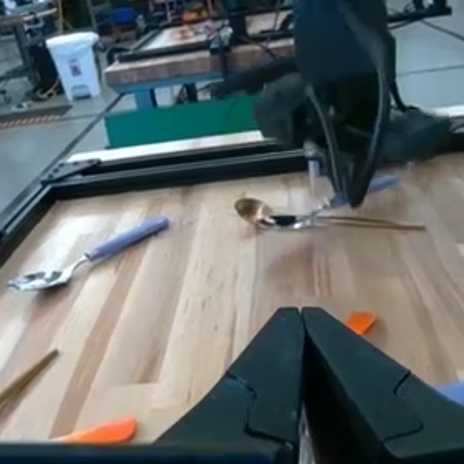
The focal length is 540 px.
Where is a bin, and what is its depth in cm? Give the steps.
Location: (72, 47)
Opposite edges: (71, 33), (83, 97)
Size in the image = √((83 - 71)² + (97 - 33)²) = 65 px
Physical size ≈ 57.7 cm
Distance from the camera = focal length × physical size / size in the image = 540 × 57.7 / 65 = 479.4 cm
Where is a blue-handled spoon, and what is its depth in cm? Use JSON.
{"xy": [45, 279], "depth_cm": 46.1}
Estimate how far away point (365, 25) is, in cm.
33.6
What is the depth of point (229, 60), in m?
1.584
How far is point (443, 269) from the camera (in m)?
0.404
